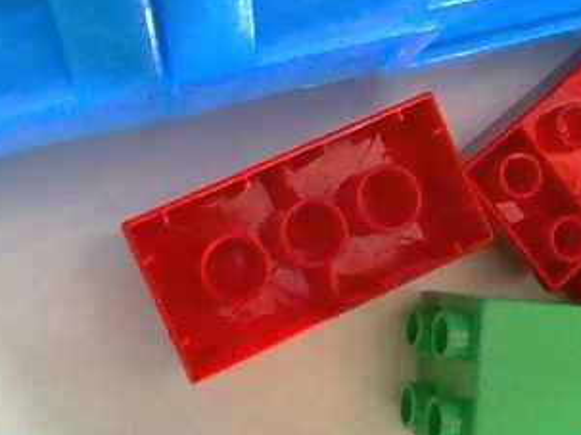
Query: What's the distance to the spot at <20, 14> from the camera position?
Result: Around 9.8 cm.
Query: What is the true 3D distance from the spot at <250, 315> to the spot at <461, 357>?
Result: roughly 4.0 cm
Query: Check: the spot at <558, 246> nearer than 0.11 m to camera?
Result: no
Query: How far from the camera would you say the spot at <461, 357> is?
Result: Its depth is about 14.0 cm.
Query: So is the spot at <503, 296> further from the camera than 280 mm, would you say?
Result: no
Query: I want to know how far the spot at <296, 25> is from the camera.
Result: 10.6 cm, roughly.
